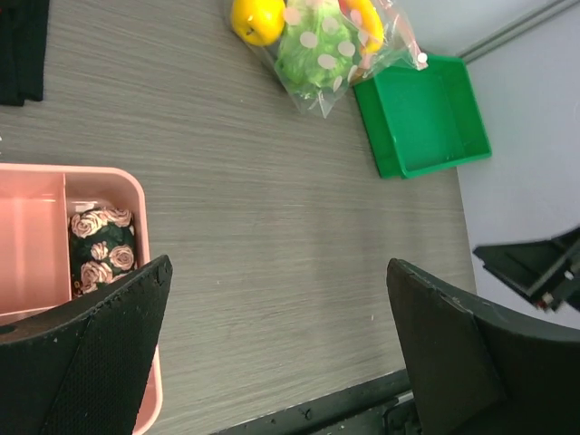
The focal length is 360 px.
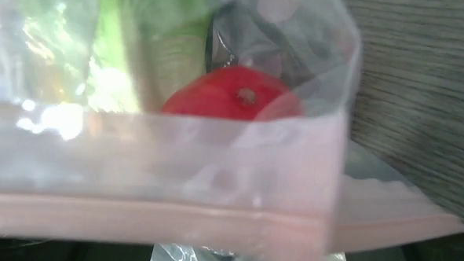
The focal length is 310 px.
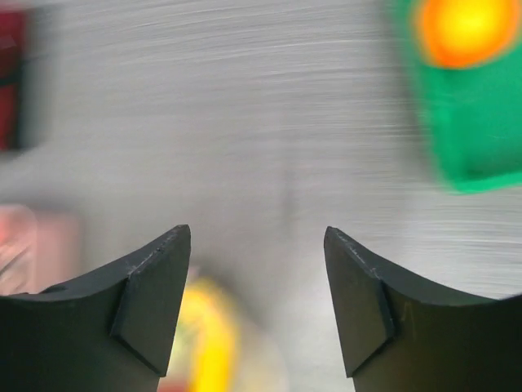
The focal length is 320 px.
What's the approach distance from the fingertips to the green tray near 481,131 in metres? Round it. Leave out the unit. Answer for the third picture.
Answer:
0.17
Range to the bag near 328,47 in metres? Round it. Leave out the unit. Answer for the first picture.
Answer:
0.51
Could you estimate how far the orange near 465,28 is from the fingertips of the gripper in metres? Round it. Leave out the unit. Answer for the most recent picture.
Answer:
0.26
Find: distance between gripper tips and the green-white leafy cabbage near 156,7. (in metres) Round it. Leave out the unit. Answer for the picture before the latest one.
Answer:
0.11
